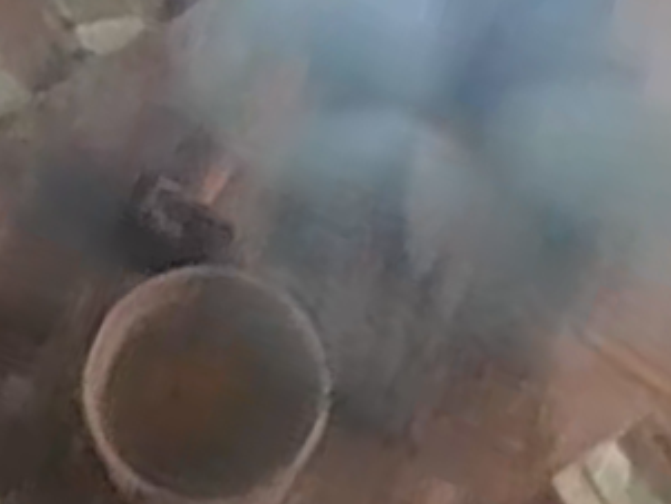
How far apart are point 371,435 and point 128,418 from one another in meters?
0.237

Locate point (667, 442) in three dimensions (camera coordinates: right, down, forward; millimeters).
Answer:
(277, 159, 1403)

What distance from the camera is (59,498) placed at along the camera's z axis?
1298mm

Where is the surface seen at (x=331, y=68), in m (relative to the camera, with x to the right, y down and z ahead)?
(-0.004, -0.162, 1.427)

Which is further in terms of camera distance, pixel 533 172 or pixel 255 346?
pixel 533 172

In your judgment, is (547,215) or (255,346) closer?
(255,346)

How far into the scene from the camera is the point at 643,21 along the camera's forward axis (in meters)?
1.442

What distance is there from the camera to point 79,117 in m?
1.398

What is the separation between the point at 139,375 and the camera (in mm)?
1211

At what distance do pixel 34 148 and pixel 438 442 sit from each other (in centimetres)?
42.7

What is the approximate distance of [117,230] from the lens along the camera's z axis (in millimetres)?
1346

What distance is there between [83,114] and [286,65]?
0.184 m

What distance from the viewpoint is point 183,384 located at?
4.072 ft

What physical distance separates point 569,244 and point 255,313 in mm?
302

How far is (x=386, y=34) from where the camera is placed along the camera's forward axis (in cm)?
144.8

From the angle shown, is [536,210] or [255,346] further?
[536,210]

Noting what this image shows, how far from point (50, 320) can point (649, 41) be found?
573 mm

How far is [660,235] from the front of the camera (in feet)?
4.653

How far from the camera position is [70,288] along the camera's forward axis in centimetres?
133.7

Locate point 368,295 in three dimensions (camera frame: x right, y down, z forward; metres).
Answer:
(0.027, 0.036, 1.369)

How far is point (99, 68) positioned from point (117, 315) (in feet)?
1.075
